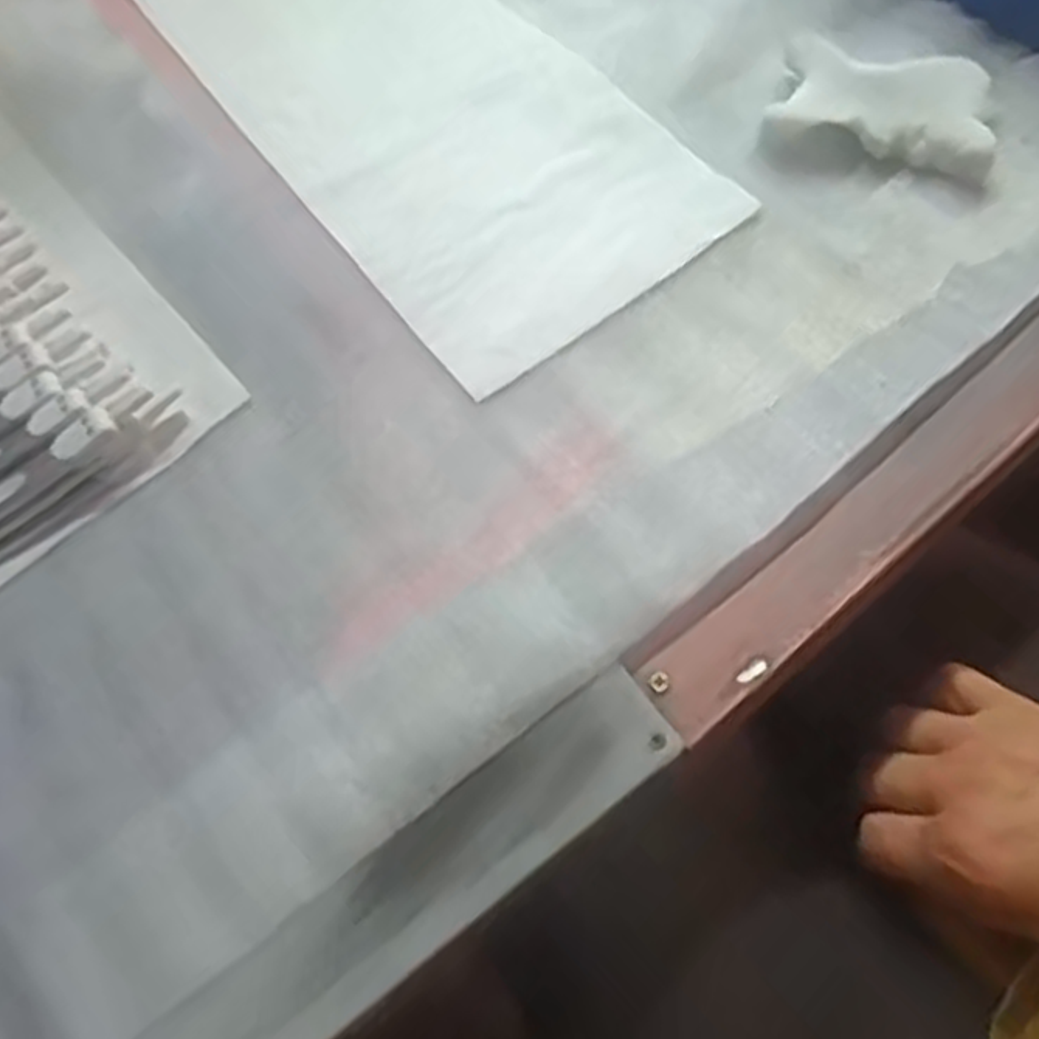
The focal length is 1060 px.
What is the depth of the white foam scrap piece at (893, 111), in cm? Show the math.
Endpoints: (771, 103), (993, 163)
Physical size ≈ 10.5 cm
Apparent size = √((993 − 771)² + (163 − 103)²) = 230 px
Depth = focal length × physical size ÷ apparent size = 1060 × 10.5 ÷ 230 = 48.4 cm
